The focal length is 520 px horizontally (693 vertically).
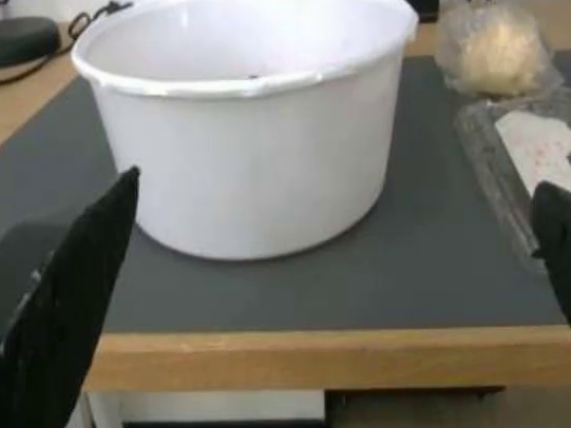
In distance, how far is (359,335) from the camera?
10.40 inches

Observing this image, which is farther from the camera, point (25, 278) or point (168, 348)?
point (168, 348)

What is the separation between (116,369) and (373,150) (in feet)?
0.576

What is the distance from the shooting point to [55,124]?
0.502 meters

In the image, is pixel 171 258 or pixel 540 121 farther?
pixel 540 121

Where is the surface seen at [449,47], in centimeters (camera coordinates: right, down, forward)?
(16.2, -12.3, 50.0)

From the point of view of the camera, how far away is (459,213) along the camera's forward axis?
34.0 cm

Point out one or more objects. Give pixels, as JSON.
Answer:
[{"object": "small clear bag", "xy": [496, 47]}]

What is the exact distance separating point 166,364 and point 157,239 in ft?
0.251

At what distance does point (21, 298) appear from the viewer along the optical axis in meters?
0.082

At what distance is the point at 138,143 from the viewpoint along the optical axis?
0.949 feet

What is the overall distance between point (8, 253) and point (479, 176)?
0.336m

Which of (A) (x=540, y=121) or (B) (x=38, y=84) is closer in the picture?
(A) (x=540, y=121)

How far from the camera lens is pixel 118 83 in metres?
0.267

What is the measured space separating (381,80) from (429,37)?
1.407 feet

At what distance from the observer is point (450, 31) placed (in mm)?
508

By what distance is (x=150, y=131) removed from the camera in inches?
10.96

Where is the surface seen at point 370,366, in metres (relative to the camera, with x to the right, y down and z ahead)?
(0.044, 0.059, 0.264)
